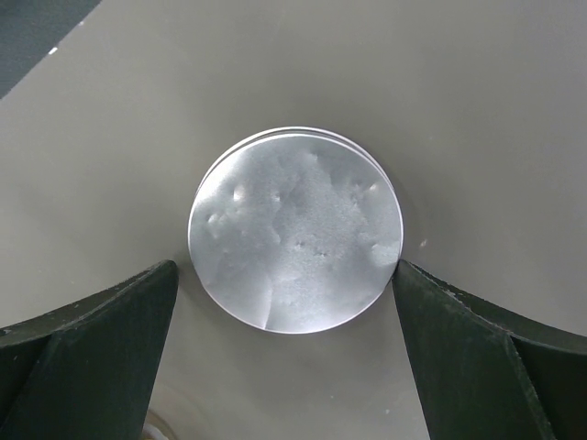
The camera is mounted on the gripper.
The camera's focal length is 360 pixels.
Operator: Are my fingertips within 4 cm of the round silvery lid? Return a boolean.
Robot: true
